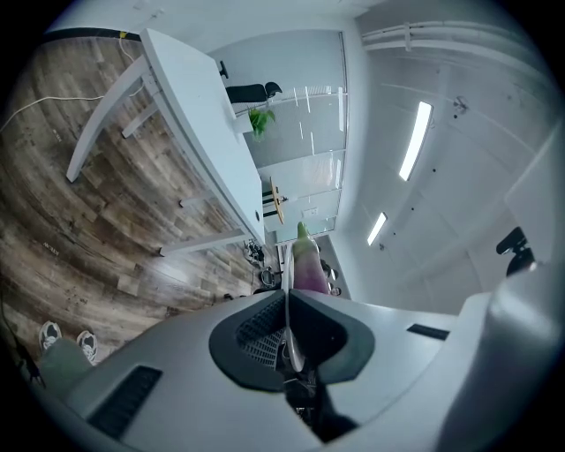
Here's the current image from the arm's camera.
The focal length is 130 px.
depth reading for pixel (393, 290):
3.11 meters
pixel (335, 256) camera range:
4.32 meters
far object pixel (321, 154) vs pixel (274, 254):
pixel (274, 254)
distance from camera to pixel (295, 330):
0.09 meters
